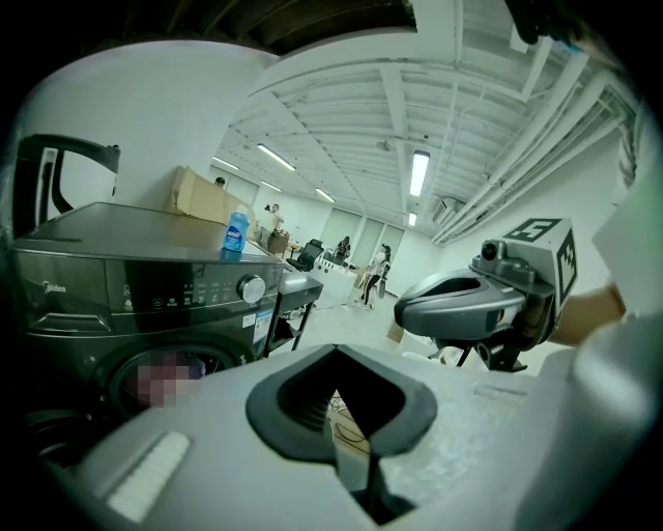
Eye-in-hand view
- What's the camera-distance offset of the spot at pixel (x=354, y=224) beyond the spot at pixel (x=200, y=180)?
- Roughly 3.83 metres.
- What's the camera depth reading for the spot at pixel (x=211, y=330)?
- Roughly 0.27 metres.
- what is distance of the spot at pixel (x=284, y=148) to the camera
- Roughly 2.74 metres.
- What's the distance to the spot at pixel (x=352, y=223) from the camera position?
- Roughly 4.41 metres.
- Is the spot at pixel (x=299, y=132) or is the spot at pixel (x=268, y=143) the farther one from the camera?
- The spot at pixel (x=268, y=143).
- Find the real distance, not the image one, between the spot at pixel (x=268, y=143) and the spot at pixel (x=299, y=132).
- Roughly 1.02 metres.
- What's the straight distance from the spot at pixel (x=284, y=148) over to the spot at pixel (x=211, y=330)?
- Roughly 3.67 metres.
